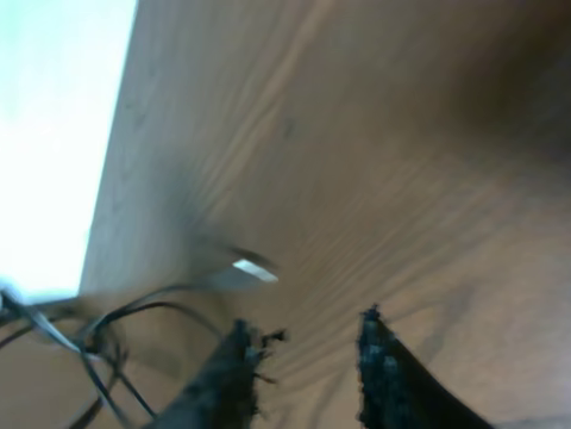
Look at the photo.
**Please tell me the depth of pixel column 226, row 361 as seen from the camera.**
It's about 0.080 metres away.

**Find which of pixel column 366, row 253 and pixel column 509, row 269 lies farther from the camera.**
I think pixel column 366, row 253.

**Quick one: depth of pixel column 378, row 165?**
Maybe 0.220 metres.

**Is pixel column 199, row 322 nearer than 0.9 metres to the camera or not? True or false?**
True

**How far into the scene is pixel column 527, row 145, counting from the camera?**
0.158 metres or so.

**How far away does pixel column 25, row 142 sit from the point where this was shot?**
It's 0.631 metres away.

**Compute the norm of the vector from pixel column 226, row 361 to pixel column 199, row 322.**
I get 0.373 metres.

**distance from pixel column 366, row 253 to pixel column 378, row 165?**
That's roughly 0.053 metres.

